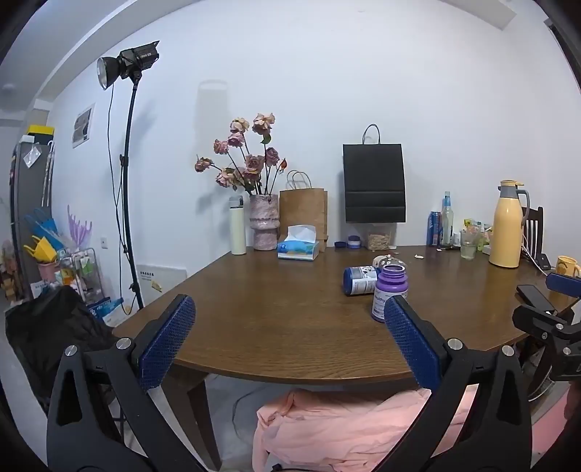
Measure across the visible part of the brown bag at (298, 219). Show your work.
Actual span ~ 20.6 cm
Edges: (280, 220), (327, 219)
Span in pixels = sqrt((327 - 280)**2 + (220 - 219)**2) = 47 px
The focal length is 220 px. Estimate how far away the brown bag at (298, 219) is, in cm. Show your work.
Depth = focal length * actual span / span in pixels = 220 * 20.6 / 47 = 96.4 cm
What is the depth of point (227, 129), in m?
0.997
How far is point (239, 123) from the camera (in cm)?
77.8
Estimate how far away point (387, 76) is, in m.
0.833
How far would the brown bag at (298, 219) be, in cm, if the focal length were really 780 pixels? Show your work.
Depth = focal length * actual span / span in pixels = 780 * 20.6 / 47 = 341.9 cm
